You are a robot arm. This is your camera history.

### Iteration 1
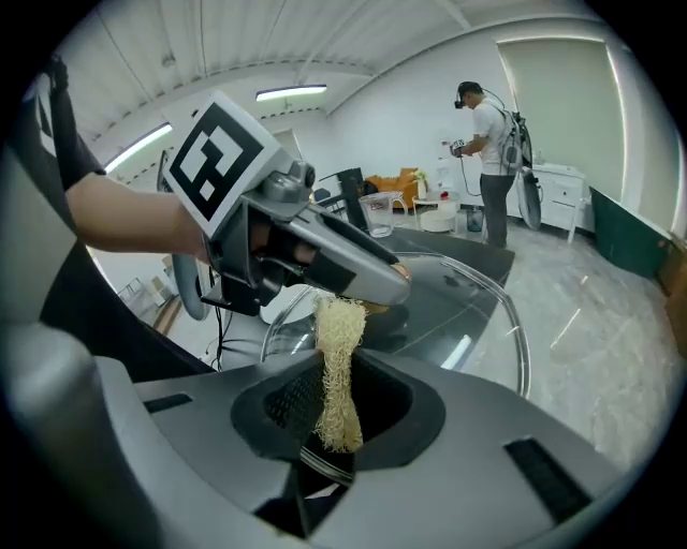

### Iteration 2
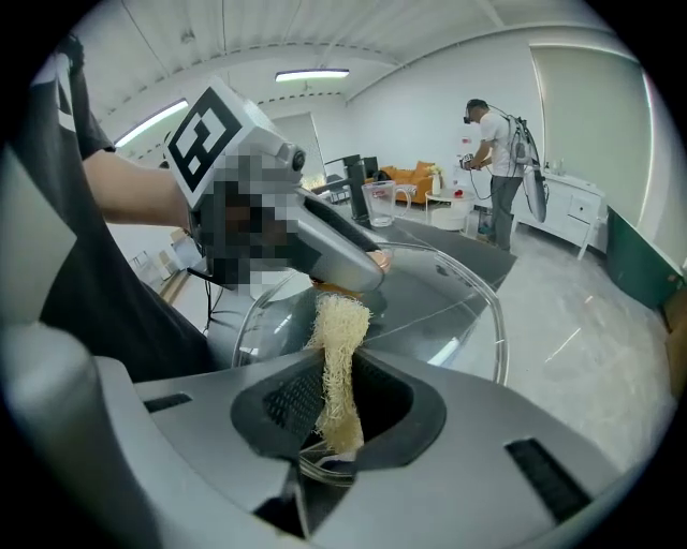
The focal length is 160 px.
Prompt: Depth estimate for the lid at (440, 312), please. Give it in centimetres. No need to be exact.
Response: 16 centimeters, roughly.

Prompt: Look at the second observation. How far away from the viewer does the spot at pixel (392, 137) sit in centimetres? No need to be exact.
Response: Somewhere near 279 centimeters.

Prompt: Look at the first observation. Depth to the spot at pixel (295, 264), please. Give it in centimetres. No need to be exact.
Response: It's 11 centimeters away.

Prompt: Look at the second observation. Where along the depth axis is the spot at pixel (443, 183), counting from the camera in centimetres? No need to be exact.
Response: Estimated at 245 centimeters.

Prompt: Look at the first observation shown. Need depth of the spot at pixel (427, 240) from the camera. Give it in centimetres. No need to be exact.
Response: 32 centimeters from the camera.

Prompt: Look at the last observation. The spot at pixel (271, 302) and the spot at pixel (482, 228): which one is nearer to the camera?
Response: The spot at pixel (271, 302) is in front.

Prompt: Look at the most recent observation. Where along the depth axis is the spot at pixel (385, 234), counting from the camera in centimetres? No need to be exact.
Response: Roughly 35 centimeters.

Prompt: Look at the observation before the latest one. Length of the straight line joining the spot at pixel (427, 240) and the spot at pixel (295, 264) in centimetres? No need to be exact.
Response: That's roughly 31 centimeters.

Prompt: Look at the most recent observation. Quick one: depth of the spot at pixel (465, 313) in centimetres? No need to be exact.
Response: Maybe 15 centimeters.

